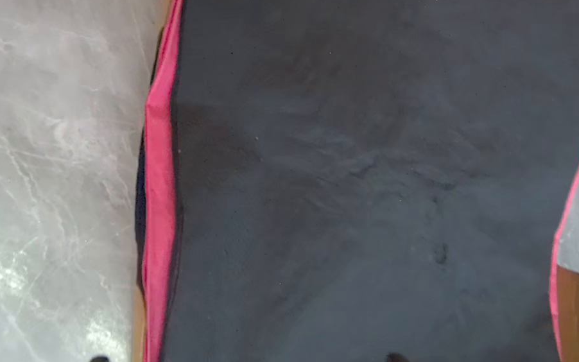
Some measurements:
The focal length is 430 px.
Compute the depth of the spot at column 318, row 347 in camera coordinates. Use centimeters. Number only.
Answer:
17.8
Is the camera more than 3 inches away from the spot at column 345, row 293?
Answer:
Yes
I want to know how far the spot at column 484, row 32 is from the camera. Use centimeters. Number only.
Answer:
18.7
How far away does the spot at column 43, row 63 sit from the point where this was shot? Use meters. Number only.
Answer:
0.159
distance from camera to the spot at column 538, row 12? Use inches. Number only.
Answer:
7.7
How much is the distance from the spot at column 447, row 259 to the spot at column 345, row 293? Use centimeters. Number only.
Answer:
5.0
